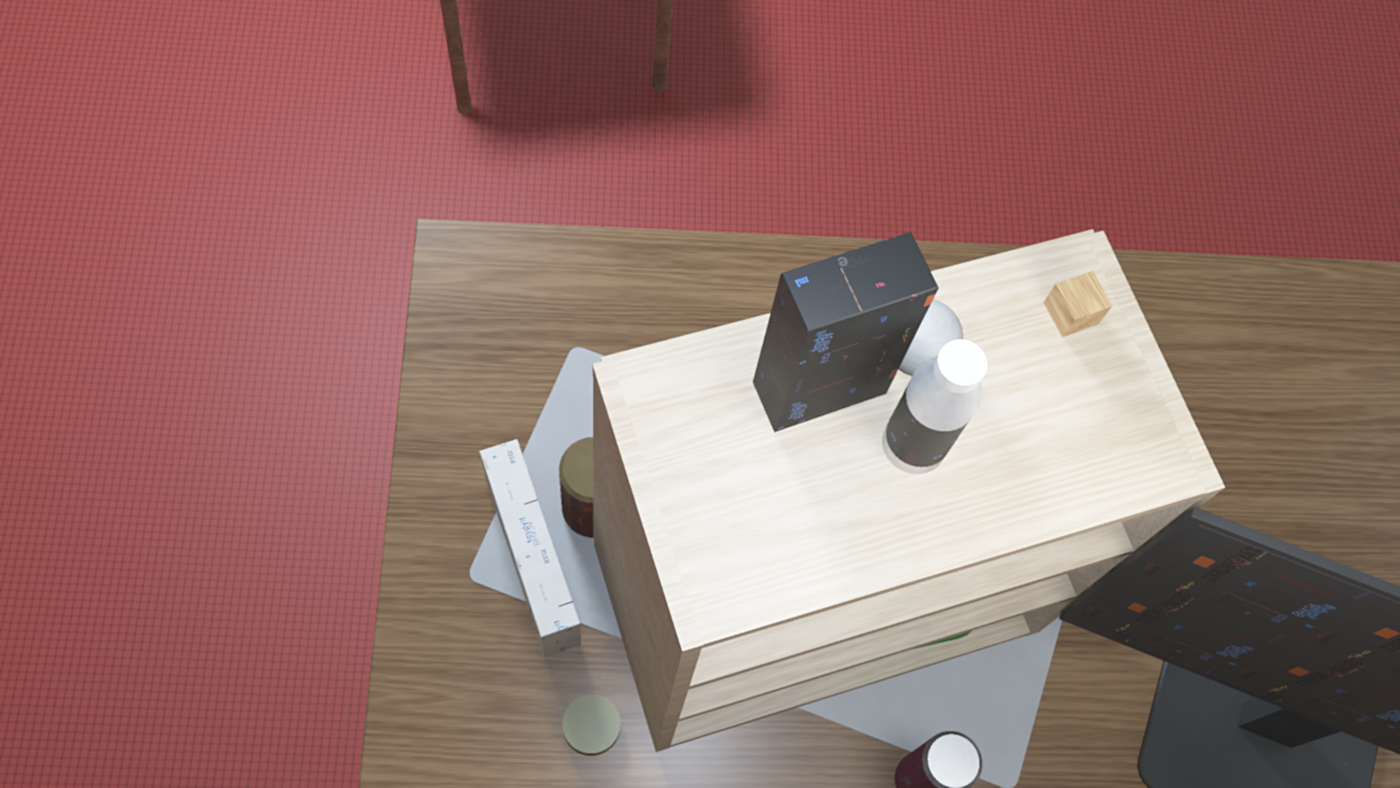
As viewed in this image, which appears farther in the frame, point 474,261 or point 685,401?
point 474,261

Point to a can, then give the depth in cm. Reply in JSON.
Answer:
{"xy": [941, 763], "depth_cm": 122.1}

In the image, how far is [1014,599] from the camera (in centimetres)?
125.5

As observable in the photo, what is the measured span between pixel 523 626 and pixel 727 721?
22.0 centimetres

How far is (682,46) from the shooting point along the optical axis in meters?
2.786

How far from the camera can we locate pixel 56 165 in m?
2.589

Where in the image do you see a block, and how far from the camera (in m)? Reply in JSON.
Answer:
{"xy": [1077, 303], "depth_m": 1.008}

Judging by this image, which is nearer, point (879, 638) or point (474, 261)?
point (879, 638)

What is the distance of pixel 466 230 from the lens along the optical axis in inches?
60.70

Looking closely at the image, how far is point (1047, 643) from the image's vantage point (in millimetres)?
1406

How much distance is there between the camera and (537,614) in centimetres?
129.3

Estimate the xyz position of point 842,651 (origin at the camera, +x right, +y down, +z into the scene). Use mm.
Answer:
(125, 225, 1227)

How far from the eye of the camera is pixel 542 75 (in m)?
2.737

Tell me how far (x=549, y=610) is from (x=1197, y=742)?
644 millimetres

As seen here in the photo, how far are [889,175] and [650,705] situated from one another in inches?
65.12

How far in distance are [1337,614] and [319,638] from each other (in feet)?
5.502

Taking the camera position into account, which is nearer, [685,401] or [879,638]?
[685,401]

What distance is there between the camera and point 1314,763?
136.9 centimetres

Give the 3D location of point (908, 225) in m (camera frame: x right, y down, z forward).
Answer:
(0.396, -0.320, 2.663)
